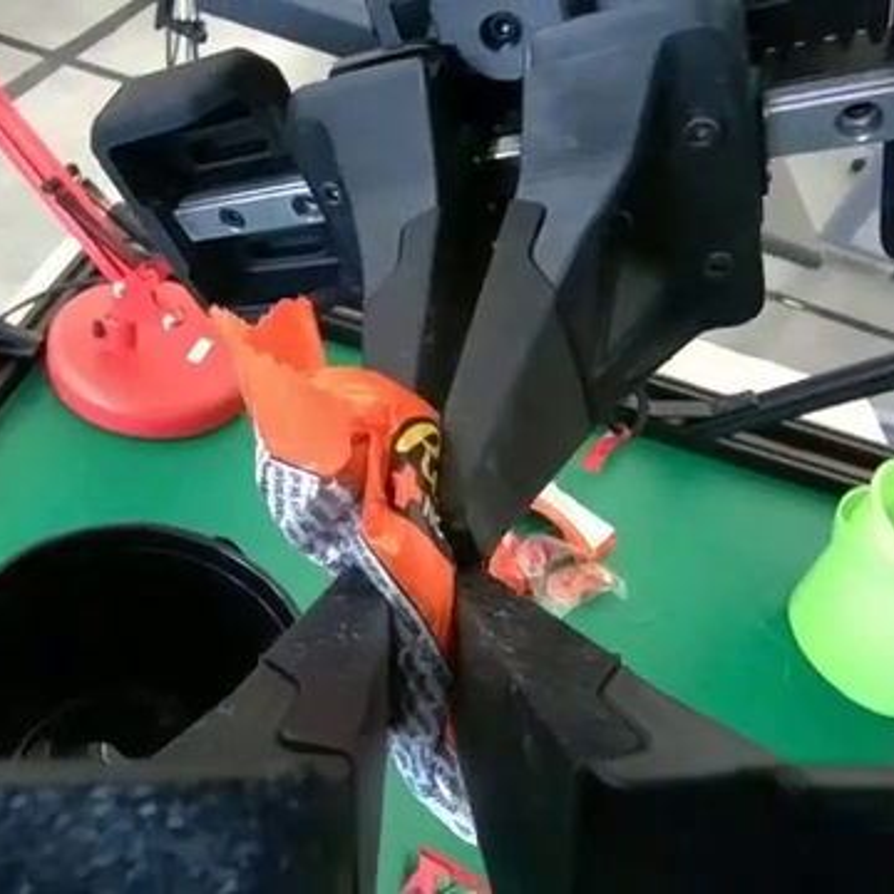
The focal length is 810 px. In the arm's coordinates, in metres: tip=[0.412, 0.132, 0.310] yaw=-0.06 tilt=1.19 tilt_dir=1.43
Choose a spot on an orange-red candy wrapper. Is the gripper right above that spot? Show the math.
Orange-red candy wrapper: at (346, 430)
Spot straight below the gripper: (419, 595)
Gap right in the image ≈ -0.015 m
Gap up in the image ≈ 0.008 m
Image right, in the arm's axes = (cos(yaw), sin(yaw)) = (cos(-0.06), sin(-0.06)) = (0.998, -0.060)
Image up, in the arm's axes = (-sin(yaw), cos(yaw)) = (0.060, 0.998)
Move = gap right * image right + gap up * image up = -0.015 * (0.998, -0.060) + 0.008 * (0.060, 0.998) = (-0.014, 0.009) m
Target = tip + move = (0.412, 0.132) + (-0.014, 0.009) = (0.398, 0.141) m
Distance to move = sqrt((-0.014)^2 + 0.009^2) = 0.017 m
Lined up (within 0.02 m)? 0.017 < 0.02, so yes
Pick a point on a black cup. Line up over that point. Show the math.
Black cup: at (115, 632)
Spot straight below the gripper: (419, 595)
Gap right in the image ≈ -0.068 m
Gap up in the image ≈ 0.155 m, ignoring height (the point only appears below the landing spot because of the viewpoint)
Image right, in the arm's axes = (cos(yaw), sin(yaw)) = (cos(-0.06), sin(-0.06)) = (0.998, -0.060)
Image up, in the arm's axes = (-sin(yaw), cos(yaw)) = (0.060, 0.998)
Move = gap right * image right + gap up * image up = -0.068 * (0.998, -0.060) + 0.155 * (0.060, 0.998) = (-0.059, 0.159) m
Target = tip + move = (0.412, 0.132) + (-0.059, 0.159) = (0.353, 0.291) m
Distance to move = sqrt((-0.059)^2 + 0.159^2) = 0.170 m
Lined up to begin with (within 0.02 m)? 0.170 >= 0.02, so no
